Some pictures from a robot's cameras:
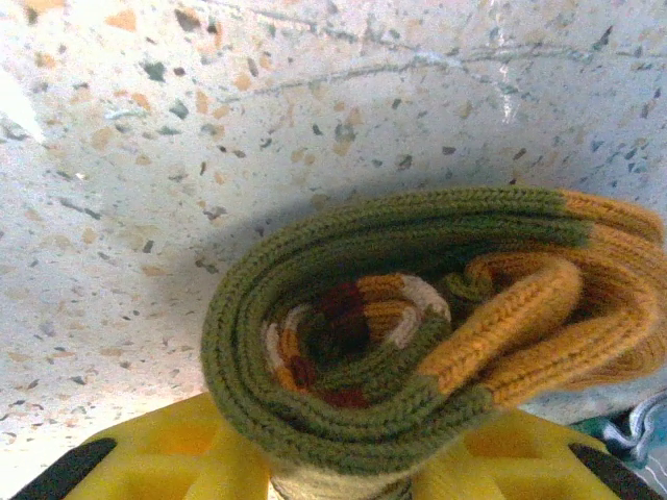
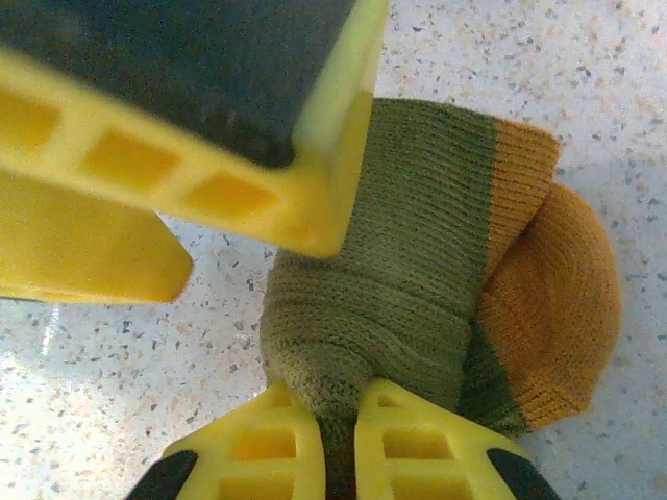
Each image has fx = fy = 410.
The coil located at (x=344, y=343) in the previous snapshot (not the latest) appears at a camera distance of 8.3 centimetres.
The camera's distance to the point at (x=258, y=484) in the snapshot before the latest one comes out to 6.5 centimetres.
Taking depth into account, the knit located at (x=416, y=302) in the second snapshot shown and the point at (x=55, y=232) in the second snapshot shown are 8.7 centimetres apart.
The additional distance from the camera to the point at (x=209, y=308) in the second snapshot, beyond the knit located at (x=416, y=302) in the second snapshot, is 5.8 centimetres.
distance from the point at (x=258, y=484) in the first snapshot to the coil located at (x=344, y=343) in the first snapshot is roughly 3.0 centimetres
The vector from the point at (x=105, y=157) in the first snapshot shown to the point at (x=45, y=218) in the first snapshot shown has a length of 1.5 centimetres.
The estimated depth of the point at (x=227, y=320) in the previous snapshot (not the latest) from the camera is 7.1 centimetres.
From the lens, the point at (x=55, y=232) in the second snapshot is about 9.6 centimetres away.
